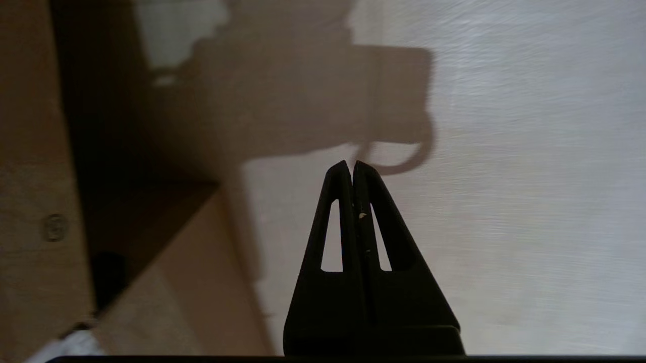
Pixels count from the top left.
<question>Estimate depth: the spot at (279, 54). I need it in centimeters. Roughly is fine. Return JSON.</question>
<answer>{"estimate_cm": 19}</answer>
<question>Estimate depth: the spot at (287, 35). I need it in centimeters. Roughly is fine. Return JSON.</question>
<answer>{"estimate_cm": 18}</answer>
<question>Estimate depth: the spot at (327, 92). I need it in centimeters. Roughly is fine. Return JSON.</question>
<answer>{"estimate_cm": 20}</answer>
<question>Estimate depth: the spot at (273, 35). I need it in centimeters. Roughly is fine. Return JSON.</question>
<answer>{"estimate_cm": 19}</answer>
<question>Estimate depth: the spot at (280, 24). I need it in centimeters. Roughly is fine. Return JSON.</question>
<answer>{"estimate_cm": 18}</answer>
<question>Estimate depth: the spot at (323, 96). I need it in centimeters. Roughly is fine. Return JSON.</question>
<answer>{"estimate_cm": 20}</answer>
